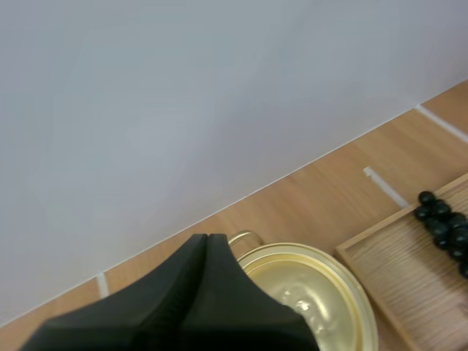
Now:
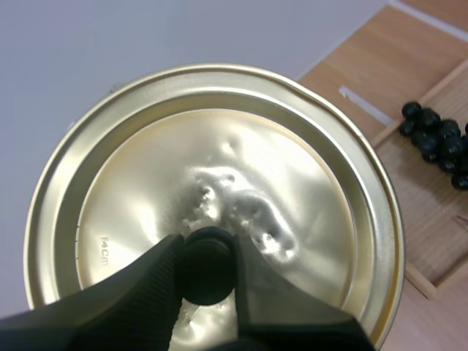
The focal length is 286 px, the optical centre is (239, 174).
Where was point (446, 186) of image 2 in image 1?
[454, 274]
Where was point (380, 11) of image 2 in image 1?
[407, 112]
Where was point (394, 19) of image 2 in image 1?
[419, 121]
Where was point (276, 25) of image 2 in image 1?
[317, 106]
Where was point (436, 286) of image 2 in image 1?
out of view
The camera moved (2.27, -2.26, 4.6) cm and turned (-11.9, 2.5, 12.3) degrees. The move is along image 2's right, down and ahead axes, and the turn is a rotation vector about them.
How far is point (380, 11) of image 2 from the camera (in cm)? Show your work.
Match in image 1: (407, 112)
Lens distortion: small
With the camera's turn undone = (407, 112) rotated by (11.9, -2.5, -12.3) degrees = (379, 12)
Parallax in x = 379 - 380 = -1 px, too small to triangulate
Depth by eye ~ 43.5 cm
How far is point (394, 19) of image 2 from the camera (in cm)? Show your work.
Match in image 1: (419, 121)
Lens distortion: small
With the camera's turn undone = (419, 121) rotated by (11.9, -2.5, -12.3) degrees = (392, 20)
Parallax in x = 392 - 394 = -2 px, too small to triangulate
Depth by eye ~ 42.5 cm
